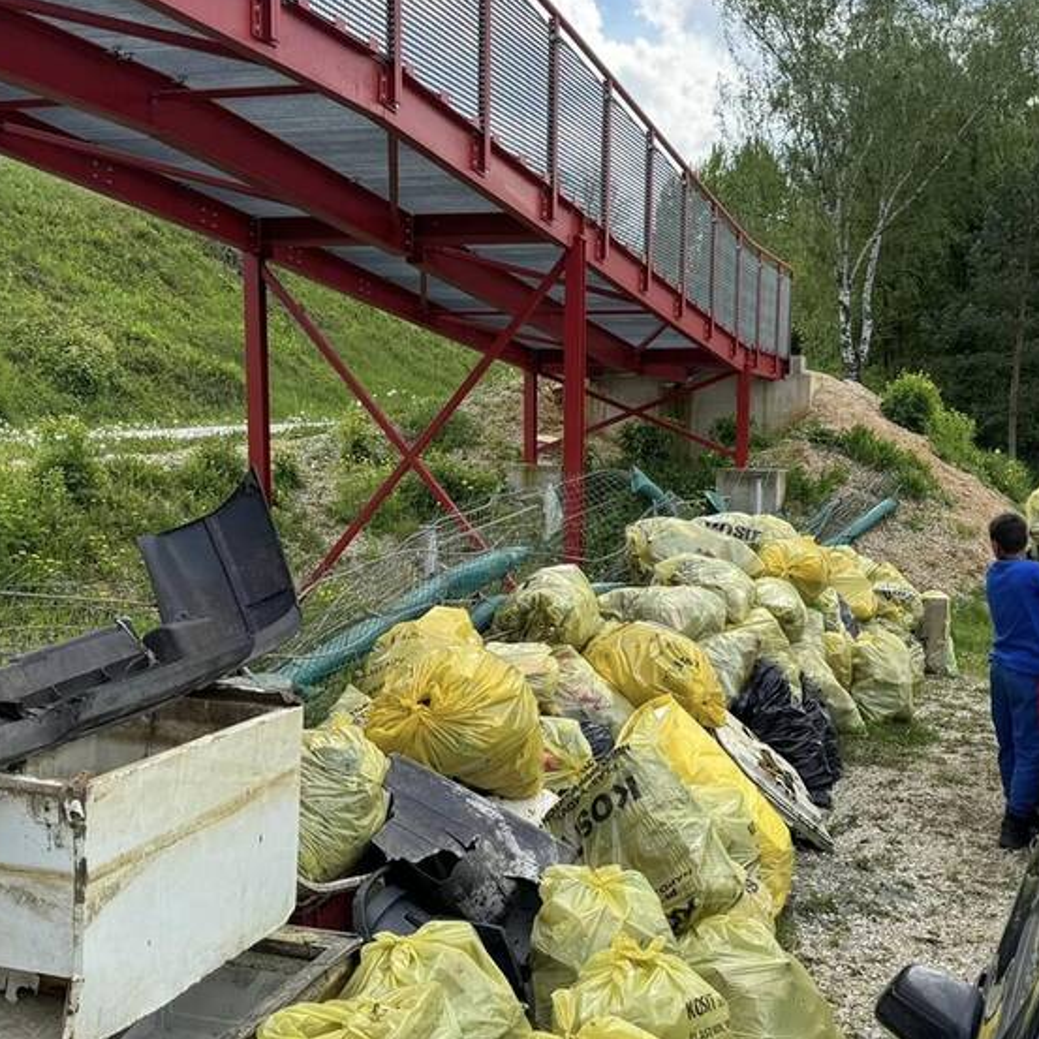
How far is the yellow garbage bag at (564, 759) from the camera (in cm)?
515.2
